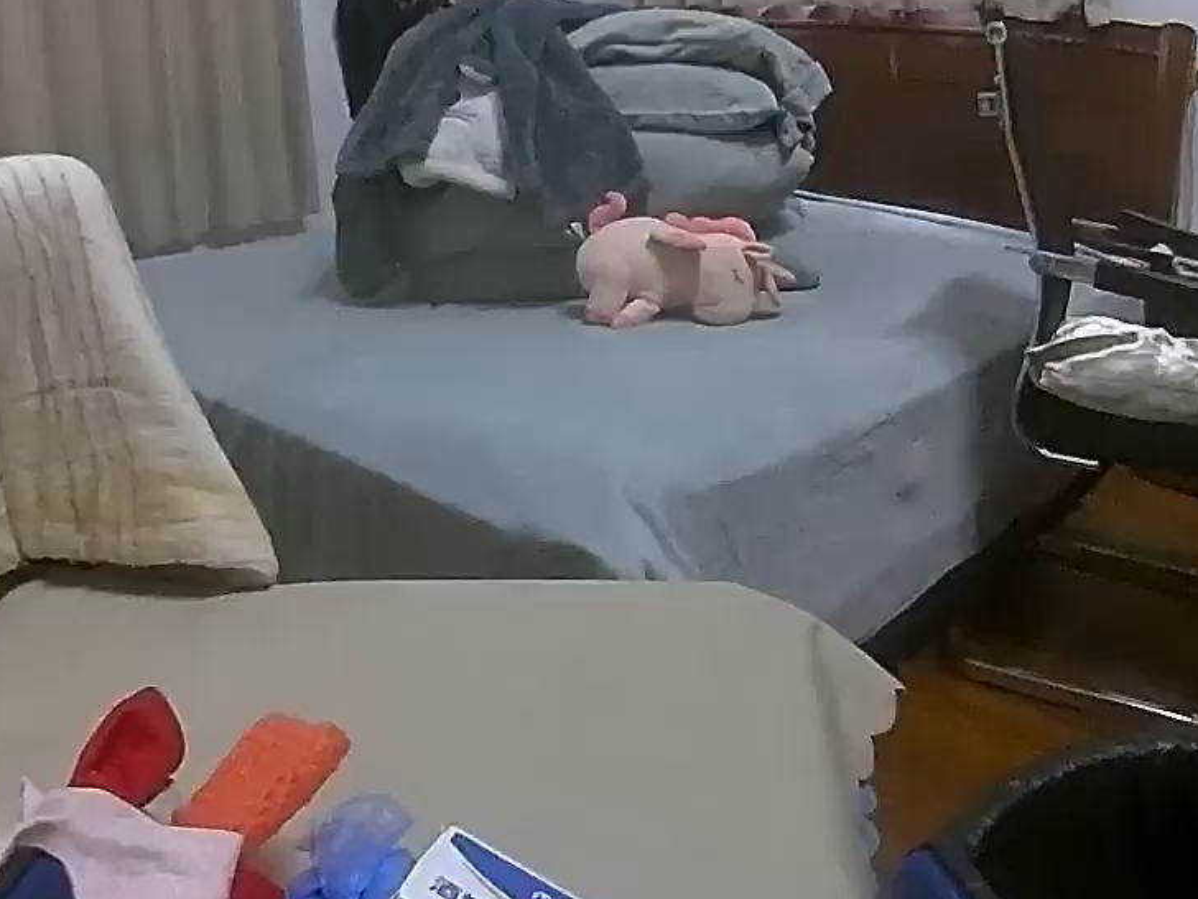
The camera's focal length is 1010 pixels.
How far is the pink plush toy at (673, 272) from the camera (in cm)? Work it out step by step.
Real span ≈ 30.0 cm
Edges: (577, 252), (779, 295)
Span in the image = sqrt((779 - 577)^2 + (295 - 252)^2) = 207 px
Distance from the camera = focal length * real span / span in the image = 1010 * 30.0 / 207 = 146.4 cm
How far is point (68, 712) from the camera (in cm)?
54.0
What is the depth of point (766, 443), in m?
1.01
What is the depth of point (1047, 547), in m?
1.63
